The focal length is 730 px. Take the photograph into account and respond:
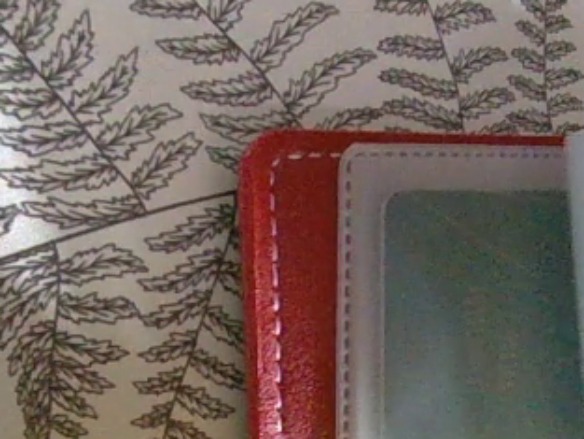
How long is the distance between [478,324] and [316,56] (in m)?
0.042

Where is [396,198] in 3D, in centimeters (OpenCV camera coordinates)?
(1.3, -0.2, 9.4)

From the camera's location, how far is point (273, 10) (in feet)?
0.314

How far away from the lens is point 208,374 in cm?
8.9

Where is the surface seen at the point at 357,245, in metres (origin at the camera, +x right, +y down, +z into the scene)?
(0.008, 0.003, 0.092)

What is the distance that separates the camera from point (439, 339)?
0.319ft

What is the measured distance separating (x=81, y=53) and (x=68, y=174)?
1.4cm

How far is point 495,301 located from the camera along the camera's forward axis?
0.102 metres

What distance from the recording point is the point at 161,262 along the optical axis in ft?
0.285

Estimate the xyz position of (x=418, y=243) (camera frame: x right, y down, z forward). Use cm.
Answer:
(1.6, 0.3, 9.6)

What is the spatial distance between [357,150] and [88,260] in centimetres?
3.5

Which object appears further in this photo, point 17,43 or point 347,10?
point 347,10

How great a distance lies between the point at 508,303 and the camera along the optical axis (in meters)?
0.103

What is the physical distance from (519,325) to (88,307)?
60 millimetres

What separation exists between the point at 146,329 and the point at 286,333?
0.017 metres

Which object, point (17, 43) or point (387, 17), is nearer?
point (17, 43)

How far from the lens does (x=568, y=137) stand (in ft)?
0.356

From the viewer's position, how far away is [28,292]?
0.260 feet

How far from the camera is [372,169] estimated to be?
9.3 centimetres
